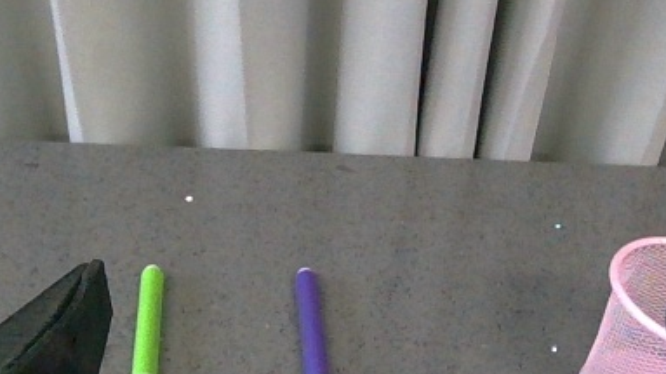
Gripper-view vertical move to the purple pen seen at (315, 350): down
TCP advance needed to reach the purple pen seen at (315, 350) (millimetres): 238
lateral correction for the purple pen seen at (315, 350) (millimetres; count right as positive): -11
